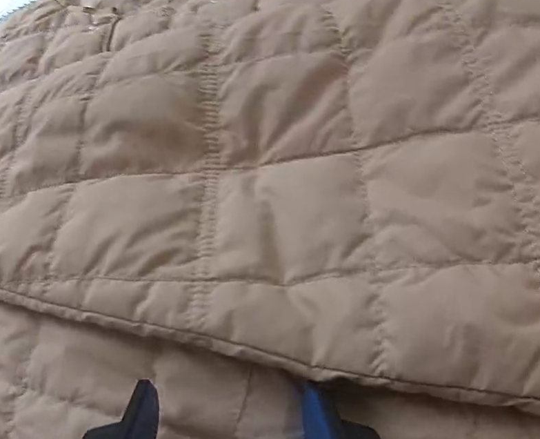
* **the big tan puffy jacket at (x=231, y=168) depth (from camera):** 15.6 centimetres
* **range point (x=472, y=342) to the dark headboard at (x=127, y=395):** Can't see any dark headboard
